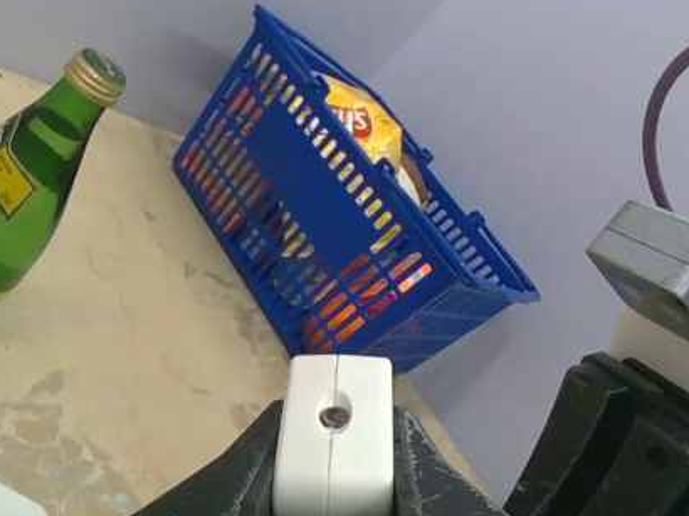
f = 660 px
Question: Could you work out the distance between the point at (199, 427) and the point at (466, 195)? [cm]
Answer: It's about 54.1 cm.

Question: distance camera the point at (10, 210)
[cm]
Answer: 35.7 cm, roughly.

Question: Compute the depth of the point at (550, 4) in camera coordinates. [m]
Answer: I'd estimate 0.887 m.

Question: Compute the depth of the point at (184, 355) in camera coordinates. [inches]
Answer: About 21.7 in from the camera.

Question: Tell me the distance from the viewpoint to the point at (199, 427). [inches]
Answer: 19.7 in or so.

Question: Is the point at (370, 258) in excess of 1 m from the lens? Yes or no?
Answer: no

